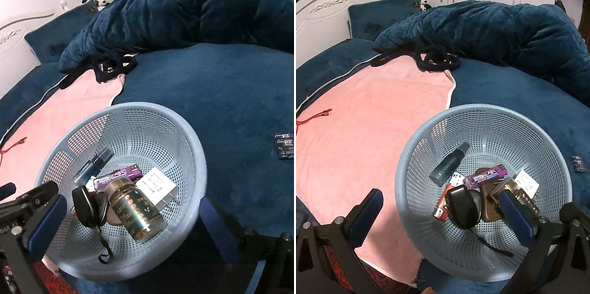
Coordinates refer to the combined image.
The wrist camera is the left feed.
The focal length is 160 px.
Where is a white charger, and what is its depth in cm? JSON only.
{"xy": [157, 185], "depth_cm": 20.1}
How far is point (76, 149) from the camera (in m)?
0.289
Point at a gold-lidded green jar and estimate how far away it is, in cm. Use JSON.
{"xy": [136, 212], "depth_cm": 17.1}
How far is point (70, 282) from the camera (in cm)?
18.6
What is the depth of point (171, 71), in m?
0.414
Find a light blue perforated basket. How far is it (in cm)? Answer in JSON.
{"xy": [201, 154], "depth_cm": 14.9}
